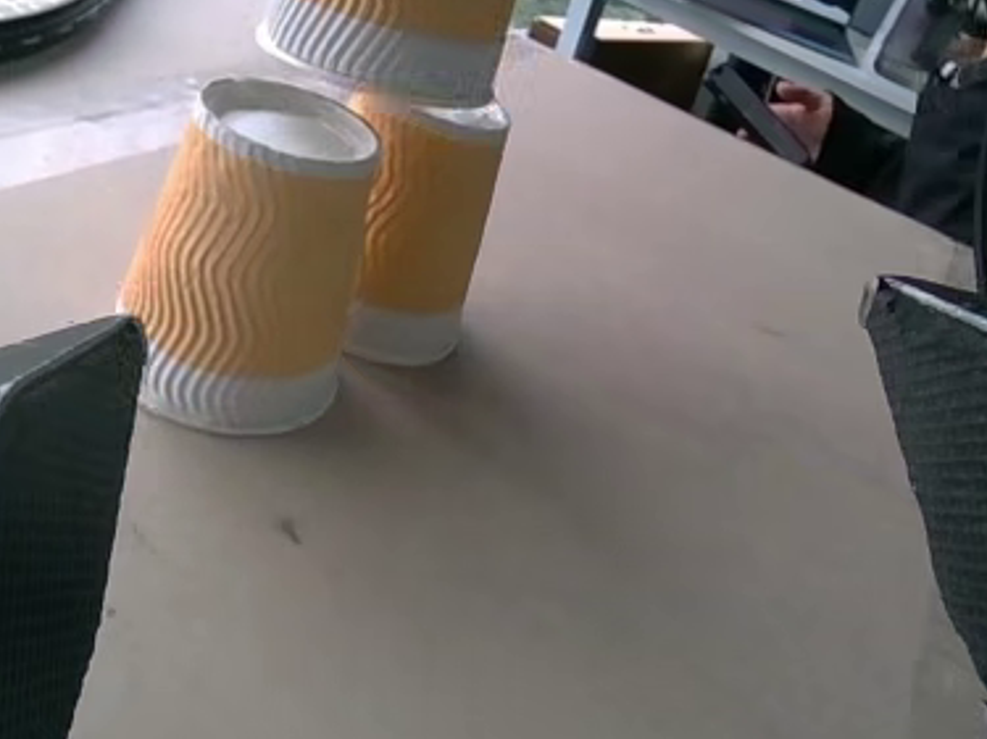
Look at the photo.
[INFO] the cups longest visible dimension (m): 0.100
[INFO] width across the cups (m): 0.059
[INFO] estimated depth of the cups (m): 0.274
